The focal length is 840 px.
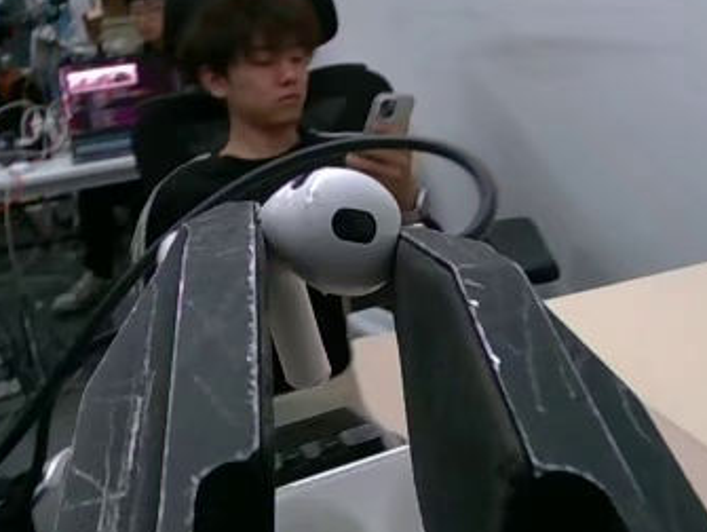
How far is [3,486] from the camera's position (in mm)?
307

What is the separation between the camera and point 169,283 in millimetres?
75

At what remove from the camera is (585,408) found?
6.8 cm

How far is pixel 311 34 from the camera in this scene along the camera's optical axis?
0.957 m

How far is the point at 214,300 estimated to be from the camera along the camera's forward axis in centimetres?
7.3

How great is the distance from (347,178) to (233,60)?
89.6cm

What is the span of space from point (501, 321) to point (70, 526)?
0.127 feet

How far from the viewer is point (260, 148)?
99.6cm

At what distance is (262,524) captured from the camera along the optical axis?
0.063m

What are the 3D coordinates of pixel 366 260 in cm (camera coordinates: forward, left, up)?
(9.8, -0.1, 0.1)

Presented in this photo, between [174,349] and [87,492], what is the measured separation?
0.045ft

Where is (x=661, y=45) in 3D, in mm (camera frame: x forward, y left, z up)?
(1083, -391, 282)

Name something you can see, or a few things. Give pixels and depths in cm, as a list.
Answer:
- single earbud (332, 226): 9.8 cm

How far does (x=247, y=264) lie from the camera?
79 mm

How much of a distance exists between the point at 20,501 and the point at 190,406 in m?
0.274
